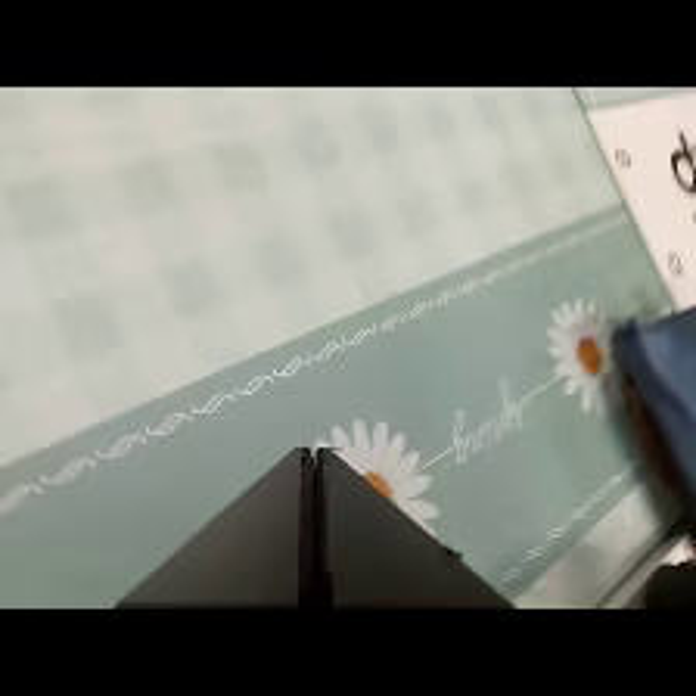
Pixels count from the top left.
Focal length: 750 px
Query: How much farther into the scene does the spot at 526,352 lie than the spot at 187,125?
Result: About 5.9 inches
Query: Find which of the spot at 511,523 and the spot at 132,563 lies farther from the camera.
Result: The spot at 511,523
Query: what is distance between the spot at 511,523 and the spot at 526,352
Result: About 6.3 inches
